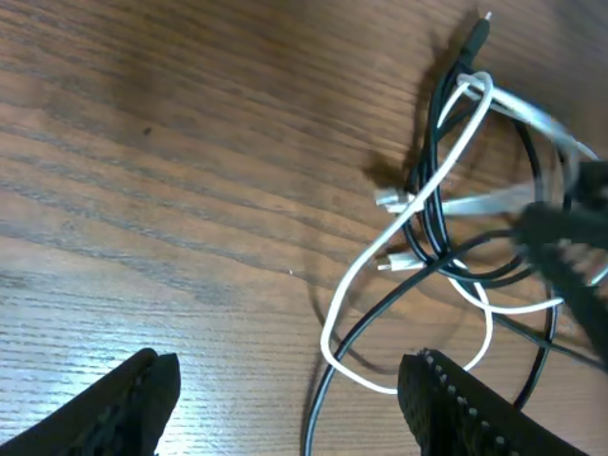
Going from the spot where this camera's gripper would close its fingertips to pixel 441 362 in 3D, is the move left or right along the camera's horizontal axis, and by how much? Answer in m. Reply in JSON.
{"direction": "right", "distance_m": 0.032}

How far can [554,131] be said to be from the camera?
255 millimetres

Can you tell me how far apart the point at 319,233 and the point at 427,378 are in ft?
0.399

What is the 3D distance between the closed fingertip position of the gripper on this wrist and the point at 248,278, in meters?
0.101

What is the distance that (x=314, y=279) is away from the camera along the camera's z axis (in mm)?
207

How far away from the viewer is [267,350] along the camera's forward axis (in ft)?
0.663

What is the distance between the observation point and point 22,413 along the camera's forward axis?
0.162m

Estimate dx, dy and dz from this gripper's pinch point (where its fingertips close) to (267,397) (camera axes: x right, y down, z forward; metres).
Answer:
(-0.014, 0.051, 0.111)

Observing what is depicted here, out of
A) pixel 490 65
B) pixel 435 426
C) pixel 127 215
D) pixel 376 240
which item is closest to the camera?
pixel 435 426

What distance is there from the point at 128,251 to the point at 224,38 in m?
0.099

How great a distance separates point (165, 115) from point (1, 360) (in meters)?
0.117

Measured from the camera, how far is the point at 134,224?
0.170 meters

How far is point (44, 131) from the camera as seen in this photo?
0.500ft

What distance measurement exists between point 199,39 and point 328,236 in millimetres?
106

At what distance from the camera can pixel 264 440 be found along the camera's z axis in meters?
0.208

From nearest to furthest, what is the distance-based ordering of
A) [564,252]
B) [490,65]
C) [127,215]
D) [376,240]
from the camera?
[564,252] < [127,215] < [376,240] < [490,65]

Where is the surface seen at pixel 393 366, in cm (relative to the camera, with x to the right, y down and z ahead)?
(5.0, 7.9, 23.5)

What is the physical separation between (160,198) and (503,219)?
0.198 metres

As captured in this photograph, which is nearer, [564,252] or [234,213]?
[564,252]

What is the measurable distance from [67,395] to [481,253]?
227 mm

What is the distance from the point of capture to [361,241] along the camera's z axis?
0.704 ft

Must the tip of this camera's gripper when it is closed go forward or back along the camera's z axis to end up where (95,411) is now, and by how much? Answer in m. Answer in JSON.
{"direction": "back", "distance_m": 0.030}

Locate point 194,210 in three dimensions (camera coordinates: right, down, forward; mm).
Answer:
(-48, -7, 179)

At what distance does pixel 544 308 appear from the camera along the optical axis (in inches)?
10.94

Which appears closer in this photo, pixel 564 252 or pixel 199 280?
pixel 564 252

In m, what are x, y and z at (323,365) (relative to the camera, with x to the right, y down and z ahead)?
(0.010, 0.072, 0.216)

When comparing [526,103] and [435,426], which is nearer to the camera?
[435,426]
